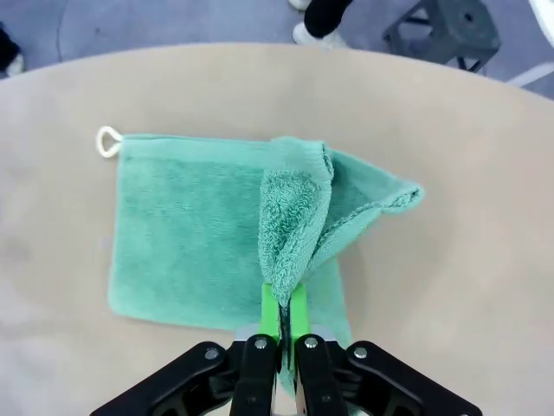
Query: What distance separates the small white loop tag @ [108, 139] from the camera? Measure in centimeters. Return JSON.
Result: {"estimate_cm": 26.7}
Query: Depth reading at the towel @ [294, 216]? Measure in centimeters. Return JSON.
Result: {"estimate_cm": 13.5}
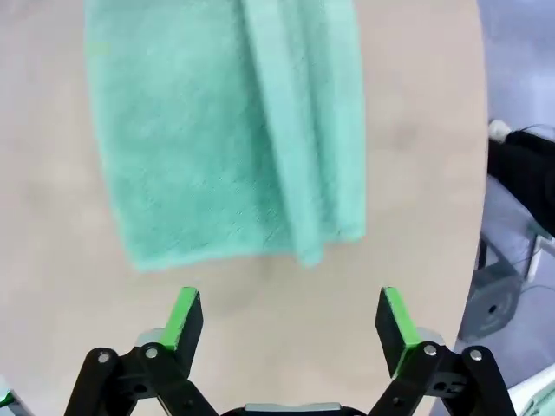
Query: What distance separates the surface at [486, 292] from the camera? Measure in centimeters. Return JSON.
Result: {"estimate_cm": 85.3}
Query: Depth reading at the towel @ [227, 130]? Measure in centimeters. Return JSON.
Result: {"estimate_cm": 18.9}
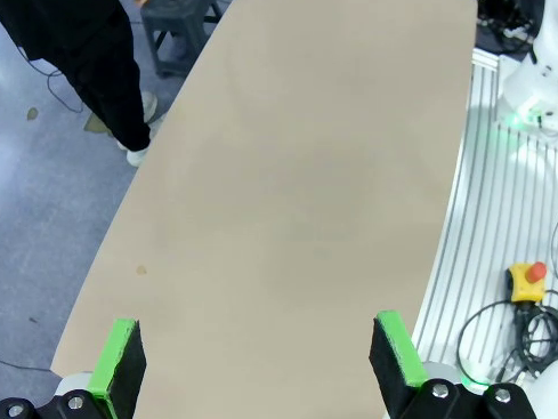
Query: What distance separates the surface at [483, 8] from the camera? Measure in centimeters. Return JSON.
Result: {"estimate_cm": 190.5}
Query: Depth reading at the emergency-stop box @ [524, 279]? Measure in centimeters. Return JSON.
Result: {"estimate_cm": 76.4}
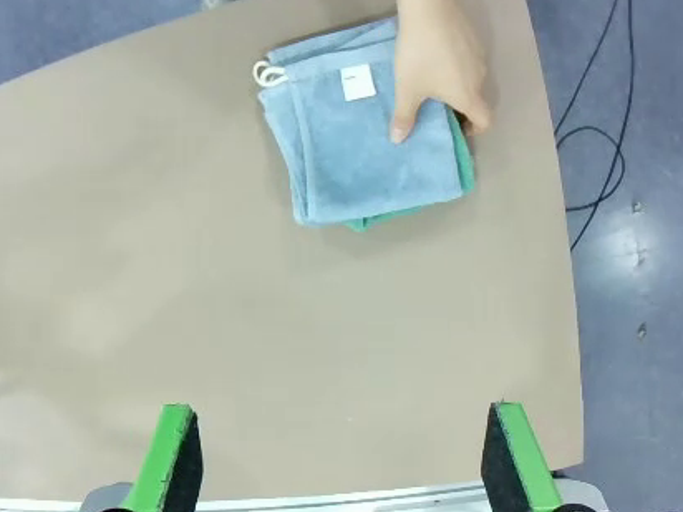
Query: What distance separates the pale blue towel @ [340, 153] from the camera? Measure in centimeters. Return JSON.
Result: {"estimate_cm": 61.5}
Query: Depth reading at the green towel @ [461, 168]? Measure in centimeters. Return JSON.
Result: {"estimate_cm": 59.7}
